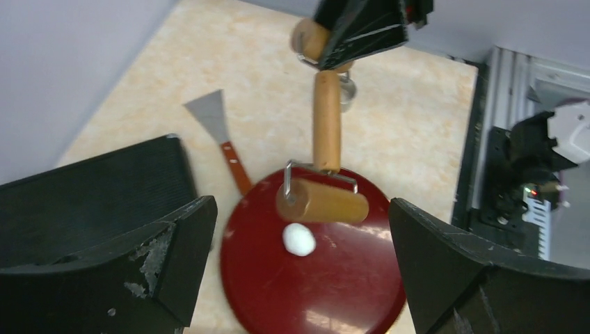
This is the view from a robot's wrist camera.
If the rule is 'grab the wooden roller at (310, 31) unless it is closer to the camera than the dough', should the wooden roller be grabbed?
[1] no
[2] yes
1
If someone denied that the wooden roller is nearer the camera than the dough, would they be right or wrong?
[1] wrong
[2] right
1
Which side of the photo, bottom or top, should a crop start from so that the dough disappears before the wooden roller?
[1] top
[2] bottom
2
